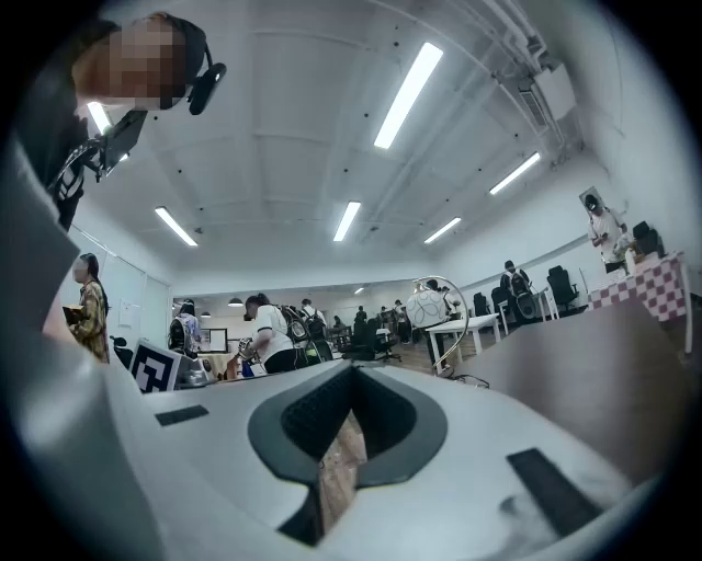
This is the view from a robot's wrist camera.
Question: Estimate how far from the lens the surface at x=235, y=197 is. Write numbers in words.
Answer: Two hundred seventy-one centimetres

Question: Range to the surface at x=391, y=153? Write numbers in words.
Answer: Two hundred thirty-eight centimetres

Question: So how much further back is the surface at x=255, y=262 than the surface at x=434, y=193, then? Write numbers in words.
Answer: Fifty-seven centimetres

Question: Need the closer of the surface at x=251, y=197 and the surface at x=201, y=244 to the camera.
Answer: The surface at x=251, y=197

